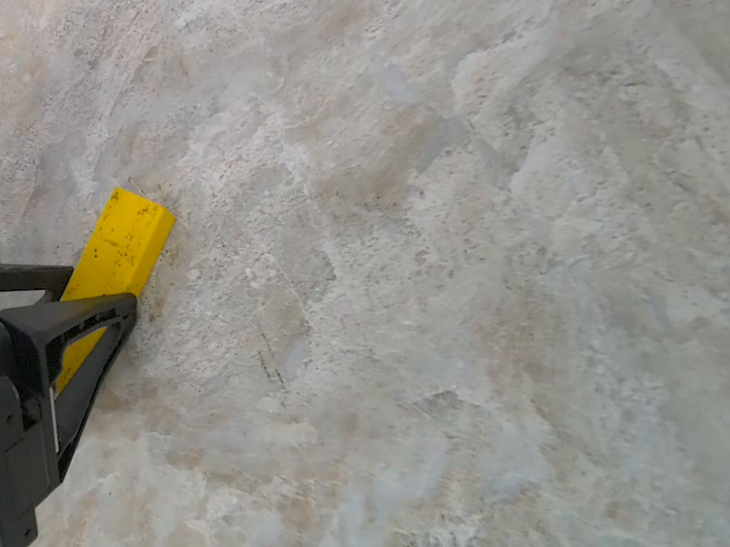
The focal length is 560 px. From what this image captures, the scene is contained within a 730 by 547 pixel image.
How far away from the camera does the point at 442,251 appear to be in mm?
236

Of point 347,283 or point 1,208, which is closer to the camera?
point 347,283

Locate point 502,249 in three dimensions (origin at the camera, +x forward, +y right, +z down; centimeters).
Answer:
(23.5, 4.8, -0.8)

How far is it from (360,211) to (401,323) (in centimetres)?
4.7

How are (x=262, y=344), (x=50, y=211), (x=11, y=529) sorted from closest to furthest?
(x=11, y=529), (x=262, y=344), (x=50, y=211)

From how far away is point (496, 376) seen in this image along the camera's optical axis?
22.3 cm

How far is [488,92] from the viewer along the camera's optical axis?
25.2 cm

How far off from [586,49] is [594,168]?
47 millimetres

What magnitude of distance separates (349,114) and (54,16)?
0.185 meters

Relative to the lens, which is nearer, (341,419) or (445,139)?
(341,419)

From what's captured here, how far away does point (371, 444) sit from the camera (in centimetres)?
21.9

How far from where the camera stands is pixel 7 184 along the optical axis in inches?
10.38

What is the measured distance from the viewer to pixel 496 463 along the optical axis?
216 millimetres

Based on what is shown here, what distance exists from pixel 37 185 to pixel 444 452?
227 millimetres

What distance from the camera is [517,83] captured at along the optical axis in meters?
0.251

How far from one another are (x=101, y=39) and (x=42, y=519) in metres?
0.233

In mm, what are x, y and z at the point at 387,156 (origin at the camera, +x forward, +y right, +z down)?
(249, 7, -46)

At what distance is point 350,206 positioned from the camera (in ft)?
0.801

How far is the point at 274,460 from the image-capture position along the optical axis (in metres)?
0.220

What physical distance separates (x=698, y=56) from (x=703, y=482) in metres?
0.139

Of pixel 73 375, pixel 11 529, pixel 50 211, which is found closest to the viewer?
pixel 11 529

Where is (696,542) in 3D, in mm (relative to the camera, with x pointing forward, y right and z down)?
(207, 96, 78)

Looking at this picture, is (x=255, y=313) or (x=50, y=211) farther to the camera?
(x=50, y=211)
